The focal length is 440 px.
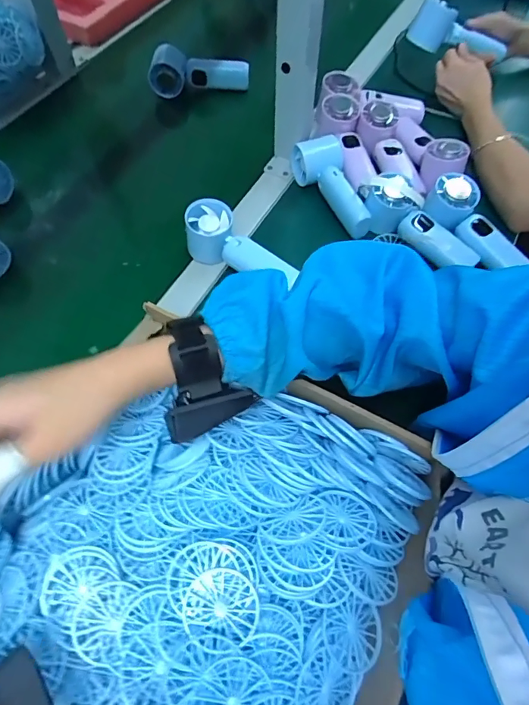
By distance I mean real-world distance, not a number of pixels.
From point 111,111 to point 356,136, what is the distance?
660 millimetres

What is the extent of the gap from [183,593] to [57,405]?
0.154 m

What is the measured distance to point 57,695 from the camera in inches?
11.40

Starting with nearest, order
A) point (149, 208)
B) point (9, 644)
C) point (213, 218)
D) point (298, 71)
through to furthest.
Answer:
1. point (9, 644)
2. point (213, 218)
3. point (298, 71)
4. point (149, 208)

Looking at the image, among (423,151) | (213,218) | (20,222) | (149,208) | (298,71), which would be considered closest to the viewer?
(213,218)

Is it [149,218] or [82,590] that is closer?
[82,590]

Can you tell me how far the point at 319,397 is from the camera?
14.60 inches

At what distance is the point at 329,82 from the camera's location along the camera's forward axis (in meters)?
0.640

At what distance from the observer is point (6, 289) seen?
0.580 m

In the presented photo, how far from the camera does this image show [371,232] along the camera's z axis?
556 millimetres

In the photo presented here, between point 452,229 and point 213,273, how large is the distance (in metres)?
0.293

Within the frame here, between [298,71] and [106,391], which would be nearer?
[106,391]

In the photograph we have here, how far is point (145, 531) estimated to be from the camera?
0.327 metres

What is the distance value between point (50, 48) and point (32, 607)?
2.594ft

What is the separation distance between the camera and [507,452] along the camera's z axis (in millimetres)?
212

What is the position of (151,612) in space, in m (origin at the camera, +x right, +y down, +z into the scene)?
(-0.079, 0.182, 0.304)

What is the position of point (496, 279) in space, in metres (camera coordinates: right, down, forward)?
(0.158, -0.050, 0.296)

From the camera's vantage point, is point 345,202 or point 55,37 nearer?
point 345,202

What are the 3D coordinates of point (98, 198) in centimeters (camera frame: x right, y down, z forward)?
(-34.6, -32.2, 91.1)

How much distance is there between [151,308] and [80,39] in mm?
665

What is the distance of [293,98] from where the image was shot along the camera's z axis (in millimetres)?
868

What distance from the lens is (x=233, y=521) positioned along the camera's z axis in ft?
1.068

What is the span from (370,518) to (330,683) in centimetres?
11.0
